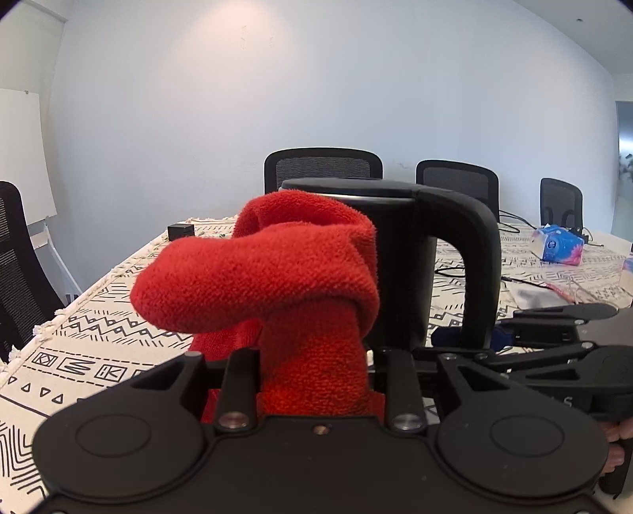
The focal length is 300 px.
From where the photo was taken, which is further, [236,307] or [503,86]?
[503,86]

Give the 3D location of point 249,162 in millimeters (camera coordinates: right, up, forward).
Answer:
(-428, 534, 1446)

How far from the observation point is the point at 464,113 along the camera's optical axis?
1.320m

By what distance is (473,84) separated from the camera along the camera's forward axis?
4.168 ft

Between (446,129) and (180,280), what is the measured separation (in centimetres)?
158.2

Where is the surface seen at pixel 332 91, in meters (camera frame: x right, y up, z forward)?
(-0.006, 0.867, 1.320)

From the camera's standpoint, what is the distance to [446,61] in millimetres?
1241

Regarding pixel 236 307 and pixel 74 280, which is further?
pixel 74 280

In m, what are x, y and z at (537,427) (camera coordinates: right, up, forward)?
(0.047, -0.037, 0.051)

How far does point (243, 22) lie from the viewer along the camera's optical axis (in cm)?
120.1

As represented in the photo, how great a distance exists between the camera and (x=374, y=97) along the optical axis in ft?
4.338

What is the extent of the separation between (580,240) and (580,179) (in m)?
1.466

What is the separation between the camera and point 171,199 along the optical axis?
148.7cm

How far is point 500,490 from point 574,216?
1.684 meters

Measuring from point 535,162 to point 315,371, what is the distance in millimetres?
1848

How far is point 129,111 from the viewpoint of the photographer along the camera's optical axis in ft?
4.315

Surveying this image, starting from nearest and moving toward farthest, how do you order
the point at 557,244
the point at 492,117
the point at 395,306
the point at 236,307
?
1. the point at 236,307
2. the point at 395,306
3. the point at 557,244
4. the point at 492,117

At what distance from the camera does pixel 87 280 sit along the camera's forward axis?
1.560 metres

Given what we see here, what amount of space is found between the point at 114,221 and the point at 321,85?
4.708 ft

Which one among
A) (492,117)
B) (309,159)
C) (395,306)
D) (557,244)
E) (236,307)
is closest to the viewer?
(236,307)

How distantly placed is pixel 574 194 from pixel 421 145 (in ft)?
2.855

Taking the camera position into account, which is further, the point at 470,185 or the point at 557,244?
the point at 470,185

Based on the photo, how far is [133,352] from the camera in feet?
0.772
